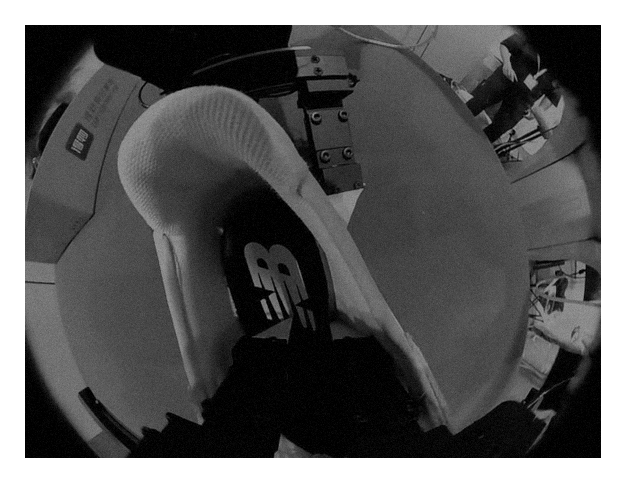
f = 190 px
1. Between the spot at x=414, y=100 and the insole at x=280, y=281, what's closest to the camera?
the insole at x=280, y=281
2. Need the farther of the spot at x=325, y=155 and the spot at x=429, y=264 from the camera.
the spot at x=429, y=264
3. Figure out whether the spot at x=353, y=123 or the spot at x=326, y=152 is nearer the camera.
the spot at x=326, y=152
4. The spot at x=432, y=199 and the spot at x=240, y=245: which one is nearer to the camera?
the spot at x=240, y=245
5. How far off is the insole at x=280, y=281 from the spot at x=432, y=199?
16.0 centimeters
